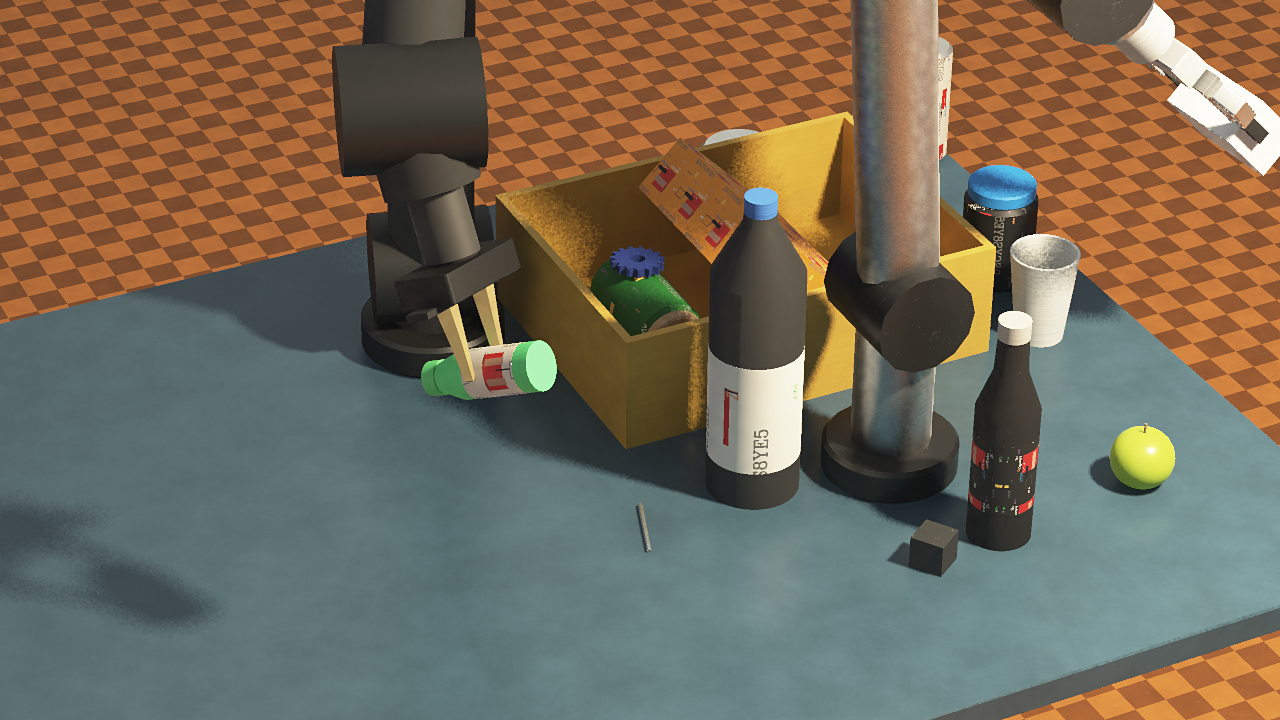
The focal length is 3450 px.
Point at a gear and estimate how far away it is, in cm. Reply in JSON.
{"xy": [637, 262], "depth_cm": 340.2}
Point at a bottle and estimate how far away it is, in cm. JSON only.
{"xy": [755, 361], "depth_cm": 310.8}
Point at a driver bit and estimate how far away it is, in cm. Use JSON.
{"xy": [644, 527], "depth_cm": 316.7}
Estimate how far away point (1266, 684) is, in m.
4.066
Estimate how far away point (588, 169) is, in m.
5.064
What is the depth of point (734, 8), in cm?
549.4
